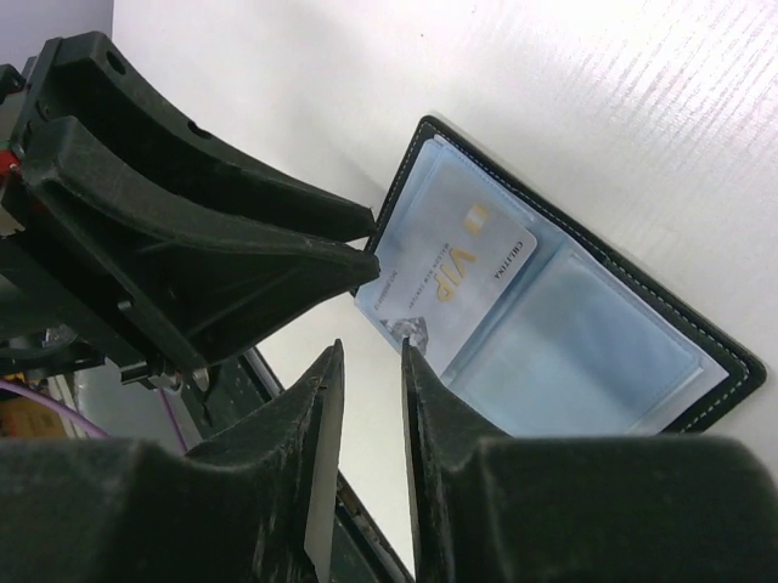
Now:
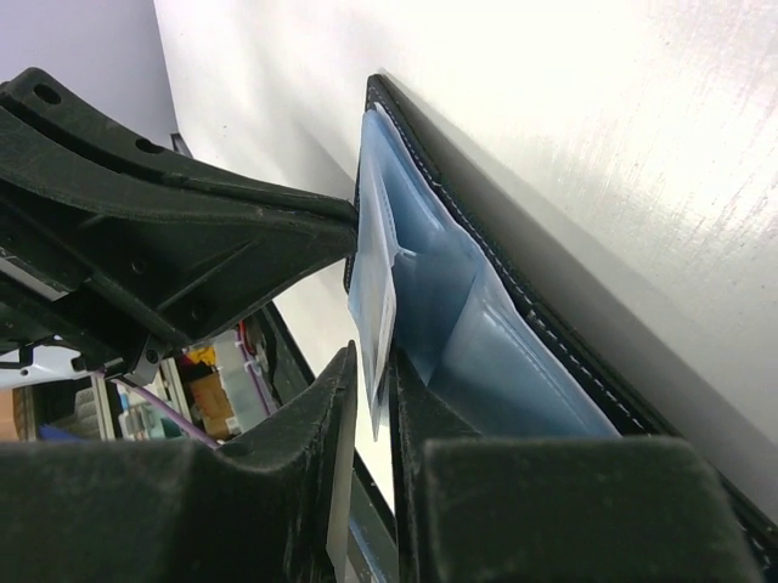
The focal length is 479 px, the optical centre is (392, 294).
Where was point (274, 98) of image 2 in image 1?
[323, 128]
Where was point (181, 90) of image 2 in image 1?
hidden
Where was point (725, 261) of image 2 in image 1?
out of view
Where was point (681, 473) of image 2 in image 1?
on the gripper
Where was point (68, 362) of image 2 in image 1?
out of view
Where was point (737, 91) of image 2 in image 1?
out of view
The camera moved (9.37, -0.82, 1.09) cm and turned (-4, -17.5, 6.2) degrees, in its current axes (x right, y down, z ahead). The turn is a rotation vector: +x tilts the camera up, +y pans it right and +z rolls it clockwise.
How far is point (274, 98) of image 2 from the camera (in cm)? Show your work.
Match in image 1: (323, 128)
Lens distortion: small
With the camera's turn undone = (323, 128) rotated by (4, 17.5, -6.2) degrees = (450, 91)
Shift in x = 450 - 274 = 176 px
Pixels from centre = 450 - 392 = 58 px
Depth = (focal length * move right - pixels from centre * move ahead) / shift = (479 * 9.37 - 58 * 1.09) / 176 = (4488.23 - 63.22) / 176 = 4425.01 / 176 = 25.1 cm
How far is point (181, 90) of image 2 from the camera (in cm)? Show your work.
Match in image 1: hidden, so can't triangulate
Estimated depth ~ 48.5 cm
